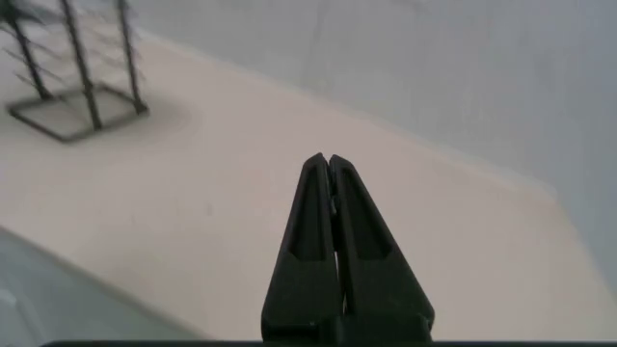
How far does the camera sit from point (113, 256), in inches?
About 10.8 inches from the camera.
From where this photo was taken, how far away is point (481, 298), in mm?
Depth: 340 millimetres.
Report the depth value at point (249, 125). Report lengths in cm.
Roughly 45.2 centimetres.
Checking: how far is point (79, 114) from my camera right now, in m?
The camera is 0.388 metres from point (79, 114).
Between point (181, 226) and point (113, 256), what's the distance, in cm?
Just about 6.1 centimetres.
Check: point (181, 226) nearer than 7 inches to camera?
No.
